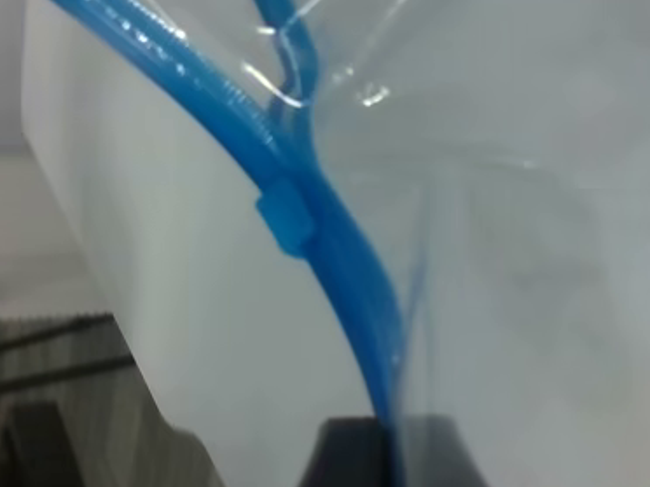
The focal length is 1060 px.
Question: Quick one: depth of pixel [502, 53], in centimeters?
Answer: I'd say 29.9 cm.

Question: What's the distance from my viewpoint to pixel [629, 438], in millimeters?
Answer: Approximately 257 mm.

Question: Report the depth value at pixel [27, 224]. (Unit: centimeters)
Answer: It's about 133.2 cm away.

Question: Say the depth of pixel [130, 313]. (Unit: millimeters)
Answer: Roughly 563 mm from the viewpoint.

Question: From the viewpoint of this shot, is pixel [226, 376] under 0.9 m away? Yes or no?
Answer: Yes

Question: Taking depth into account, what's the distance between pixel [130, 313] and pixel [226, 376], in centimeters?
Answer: approx 12.3 cm

